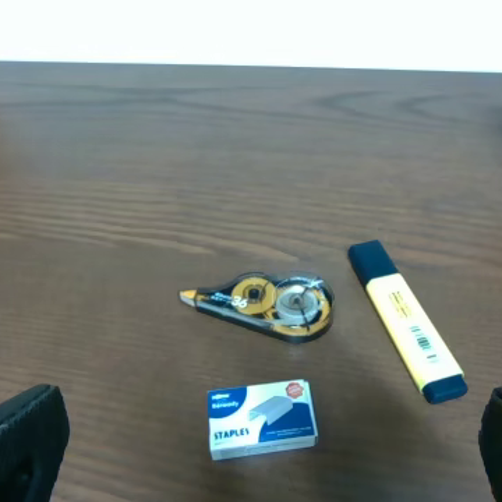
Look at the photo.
Jaw opening for the yellow highlighter seen at <435, 370>? Tell me briefly.
Something like 25 millimeters.
What's the camera depth reading for the yellow highlighter seen at <435, 370>? Tell me briefly.
Estimated at 240 millimeters.
